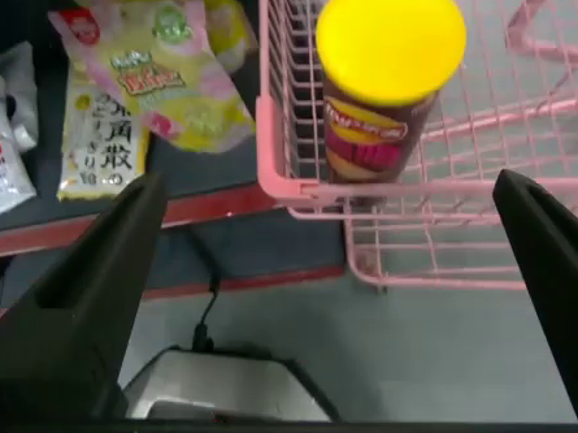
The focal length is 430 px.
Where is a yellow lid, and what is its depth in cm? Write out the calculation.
Pixel: (391, 22)
Endpoints: (317, 39), (465, 39)
Span in the image = 465 - 317 = 148 px
Physical span ≈ 6.5 cm
Depth = focal length * physical span / span in the image = 430 * 6.5 / 148 = 18.9 cm
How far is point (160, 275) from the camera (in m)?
0.992
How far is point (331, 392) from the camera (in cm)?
93.7
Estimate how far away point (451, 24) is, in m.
0.183
